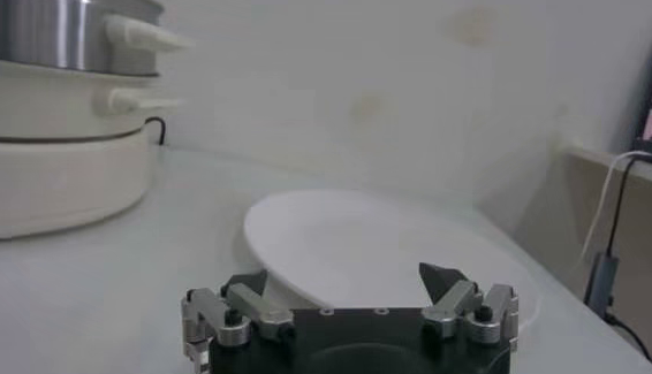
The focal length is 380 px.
1. Camera distance of point (x=69, y=269)?
[A] 30.8 cm [B] 20.8 cm
A
2. Is it more than 88 cm from the camera to point (x=84, y=235)?
[A] Yes [B] No
B
3. Is point (x=335, y=195) in front of point (x=100, y=69), as seen from the camera?
[A] No [B] Yes
A
4. Could you work out the distance between point (x=84, y=235) and point (x=69, y=269)?
[A] 18.8 cm [B] 6.2 cm [C] 13.0 cm [D] 9.0 cm
B
5. How far into the scene is point (x=7, y=353), counting from the camera?
[A] 37.5 cm [B] 22.2 cm [C] 63.5 cm [D] 13.1 cm
B
6. Could you work out the distance between point (x=89, y=227) and point (x=335, y=195)?
[A] 29.9 cm [B] 58.6 cm
A
7. Say the depth of point (x=89, y=227).
[A] 37.9 cm [B] 74.0 cm
A
